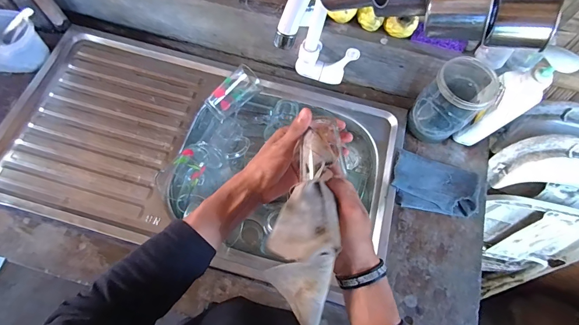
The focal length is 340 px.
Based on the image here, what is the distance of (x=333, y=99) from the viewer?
0.70 meters

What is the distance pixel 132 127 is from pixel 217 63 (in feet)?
0.72

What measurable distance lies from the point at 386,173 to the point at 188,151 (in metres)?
0.38

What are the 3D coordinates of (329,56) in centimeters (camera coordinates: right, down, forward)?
(7.9, -21.2, 67.8)

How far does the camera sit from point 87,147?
637 mm

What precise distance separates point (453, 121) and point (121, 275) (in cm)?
56.5

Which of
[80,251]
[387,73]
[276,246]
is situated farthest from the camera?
[387,73]

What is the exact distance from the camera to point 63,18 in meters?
0.70

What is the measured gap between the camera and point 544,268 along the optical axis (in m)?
0.96

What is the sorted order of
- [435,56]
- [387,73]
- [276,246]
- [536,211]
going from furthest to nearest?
[536,211], [387,73], [435,56], [276,246]

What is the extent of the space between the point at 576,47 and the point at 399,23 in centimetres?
32.8

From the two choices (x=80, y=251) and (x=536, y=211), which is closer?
(x=80, y=251)

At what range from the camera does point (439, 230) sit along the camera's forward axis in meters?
0.62

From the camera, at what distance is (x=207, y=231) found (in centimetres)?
41.9

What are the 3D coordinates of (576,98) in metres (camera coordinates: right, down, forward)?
(0.573, -0.128, 0.688)

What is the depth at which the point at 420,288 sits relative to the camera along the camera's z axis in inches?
22.66

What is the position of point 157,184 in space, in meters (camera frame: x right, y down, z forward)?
(-0.242, 0.041, 0.610)

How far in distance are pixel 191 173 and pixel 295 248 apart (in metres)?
0.35

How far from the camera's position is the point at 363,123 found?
693 mm

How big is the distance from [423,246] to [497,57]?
1.171 ft

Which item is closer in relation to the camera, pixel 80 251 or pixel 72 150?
pixel 80 251

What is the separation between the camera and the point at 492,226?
845mm
